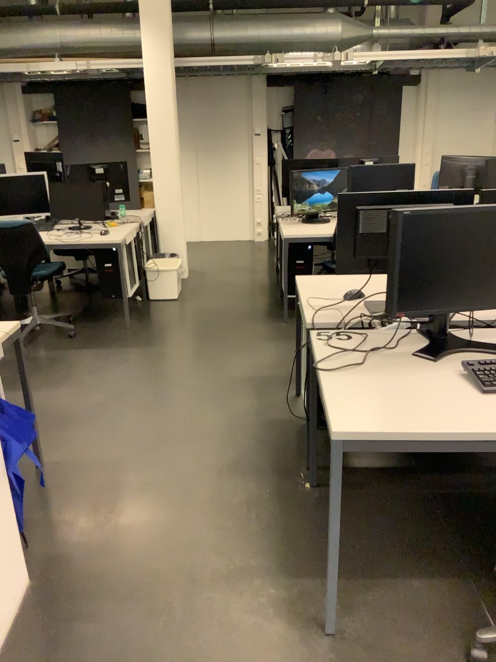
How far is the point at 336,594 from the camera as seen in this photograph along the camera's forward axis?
187 centimetres

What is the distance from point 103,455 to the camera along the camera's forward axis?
272 cm

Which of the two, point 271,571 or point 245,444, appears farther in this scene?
point 245,444

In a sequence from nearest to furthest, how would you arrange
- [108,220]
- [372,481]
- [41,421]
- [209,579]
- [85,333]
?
[209,579] < [372,481] < [41,421] < [85,333] < [108,220]

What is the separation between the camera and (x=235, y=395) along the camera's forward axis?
3.32 metres

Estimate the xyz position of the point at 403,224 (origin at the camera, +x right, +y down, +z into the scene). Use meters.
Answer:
(0.52, -0.33, 1.83)

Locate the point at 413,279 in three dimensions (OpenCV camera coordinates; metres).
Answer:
(0.57, -0.15, 1.89)

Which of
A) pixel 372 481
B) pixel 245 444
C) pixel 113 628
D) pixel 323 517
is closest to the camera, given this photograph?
pixel 113 628

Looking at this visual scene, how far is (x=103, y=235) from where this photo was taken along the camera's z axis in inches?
174

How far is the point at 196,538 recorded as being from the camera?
2.15 meters

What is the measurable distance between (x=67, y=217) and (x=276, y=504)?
344 centimetres

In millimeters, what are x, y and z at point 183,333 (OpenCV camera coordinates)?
(-496, 77, 4309)

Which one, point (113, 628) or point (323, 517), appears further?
point (323, 517)

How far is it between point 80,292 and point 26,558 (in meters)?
3.04

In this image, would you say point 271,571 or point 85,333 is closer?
point 271,571

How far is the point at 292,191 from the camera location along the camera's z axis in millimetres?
4777

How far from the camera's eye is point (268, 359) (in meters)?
3.81

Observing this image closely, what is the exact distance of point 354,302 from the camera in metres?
2.55

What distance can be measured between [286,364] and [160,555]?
187cm

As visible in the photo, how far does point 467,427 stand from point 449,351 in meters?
0.54

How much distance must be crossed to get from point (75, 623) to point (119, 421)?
133 centimetres

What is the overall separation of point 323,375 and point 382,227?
0.85m

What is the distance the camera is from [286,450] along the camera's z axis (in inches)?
108
